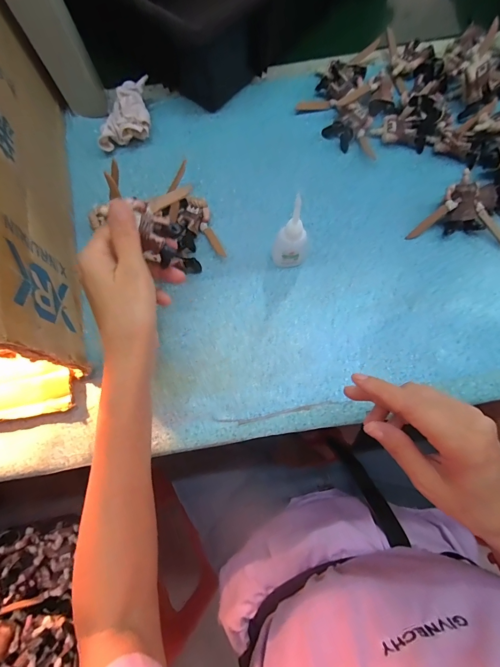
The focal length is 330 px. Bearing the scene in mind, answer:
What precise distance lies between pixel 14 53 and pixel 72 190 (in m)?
0.121

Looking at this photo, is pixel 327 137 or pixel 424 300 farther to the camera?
pixel 327 137

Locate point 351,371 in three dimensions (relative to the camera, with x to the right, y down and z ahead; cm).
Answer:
(9.9, 3.7, 32.1)

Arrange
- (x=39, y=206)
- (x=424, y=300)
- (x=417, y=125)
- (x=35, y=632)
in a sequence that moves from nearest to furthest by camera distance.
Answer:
(x=39, y=206) → (x=424, y=300) → (x=417, y=125) → (x=35, y=632)

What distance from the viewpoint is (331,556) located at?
0.383 meters

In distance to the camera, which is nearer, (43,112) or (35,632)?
(43,112)

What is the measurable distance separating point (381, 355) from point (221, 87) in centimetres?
35.9

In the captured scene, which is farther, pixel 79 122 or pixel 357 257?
pixel 79 122

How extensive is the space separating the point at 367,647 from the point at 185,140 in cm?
48.1

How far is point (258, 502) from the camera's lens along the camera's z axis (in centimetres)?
52.0

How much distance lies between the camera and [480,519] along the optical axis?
0.206 meters

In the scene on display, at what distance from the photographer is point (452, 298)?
33.1 cm

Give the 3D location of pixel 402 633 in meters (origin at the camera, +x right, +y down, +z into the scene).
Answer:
(0.094, 0.185, 0.202)

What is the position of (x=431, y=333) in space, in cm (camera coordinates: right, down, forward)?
(17.9, 0.0, 32.4)

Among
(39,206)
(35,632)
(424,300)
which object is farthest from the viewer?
(35,632)

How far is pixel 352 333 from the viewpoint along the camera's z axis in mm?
330

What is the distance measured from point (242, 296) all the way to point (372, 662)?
28.4cm

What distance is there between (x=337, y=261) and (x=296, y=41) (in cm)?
28.3

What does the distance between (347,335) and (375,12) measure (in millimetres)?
537

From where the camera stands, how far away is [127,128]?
0.365 m

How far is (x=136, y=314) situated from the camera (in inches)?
8.76

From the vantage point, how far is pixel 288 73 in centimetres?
41.0

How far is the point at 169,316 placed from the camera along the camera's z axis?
0.337 m
